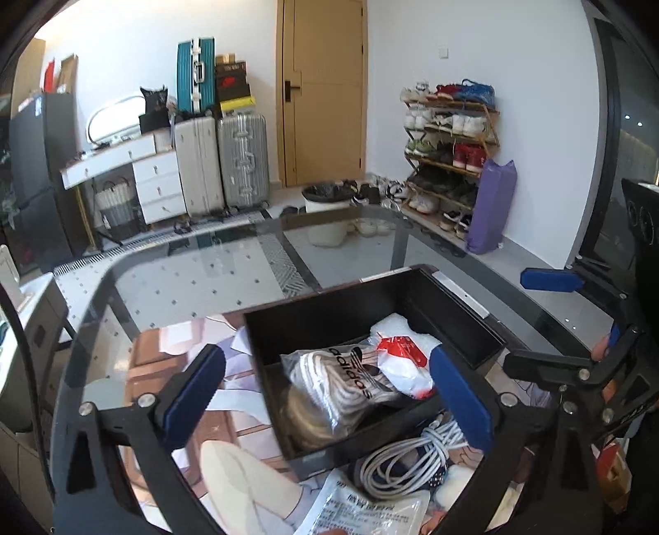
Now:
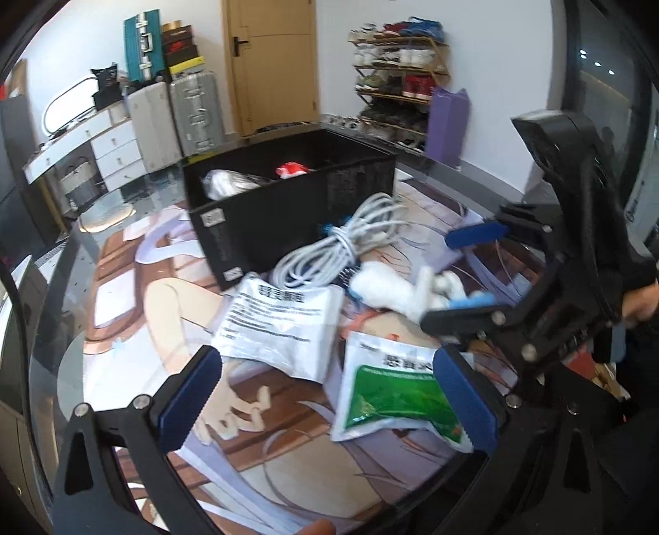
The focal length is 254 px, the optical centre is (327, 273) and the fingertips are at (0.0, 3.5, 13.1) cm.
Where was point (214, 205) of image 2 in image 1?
[318, 449]
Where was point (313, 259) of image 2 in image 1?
[404, 458]
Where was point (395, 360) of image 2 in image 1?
out of view
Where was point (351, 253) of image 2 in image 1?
[443, 459]
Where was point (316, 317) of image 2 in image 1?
[404, 524]
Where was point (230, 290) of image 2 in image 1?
[310, 481]
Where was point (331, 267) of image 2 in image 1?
[423, 473]
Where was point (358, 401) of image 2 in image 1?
out of view
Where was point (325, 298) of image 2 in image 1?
[415, 506]
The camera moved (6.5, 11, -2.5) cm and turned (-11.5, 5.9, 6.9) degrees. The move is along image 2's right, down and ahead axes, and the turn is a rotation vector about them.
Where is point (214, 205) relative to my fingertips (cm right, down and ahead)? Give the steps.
Same point in image 1: (318, 449)
Lens distortion: too large to triangulate
Estimated depth ≈ 14.4 cm
Right of the camera ≈ -7.1 cm
Down from the camera ≈ -4.3 cm
From the fingertips = (right, down, depth) - fingertips = (-7.1, -4.3, 14.4) - (0.0, 3.5, 13.1) = (-7.1, -7.8, 1.3) cm
Between the fingers? no
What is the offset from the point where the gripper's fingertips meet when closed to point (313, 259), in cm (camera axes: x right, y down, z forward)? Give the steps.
Same point in image 1: (404, 458)
Lens distortion: too large to triangulate
Estimated depth ≈ 20.3 cm
Right of the camera = (x - centre x) * depth / focal length = (313 - 327) * 20.3 / 254 = -1.1 cm
Down from the camera = (y - centre y) * depth / focal length = (259 - 273) * 20.3 / 254 = -1.1 cm
From the fingertips = (right, down, depth) - fingertips = (-1.1, -1.1, 20.3) - (0.0, 3.5, 13.1) = (-1.1, -4.6, 7.2) cm
Between the fingers? no
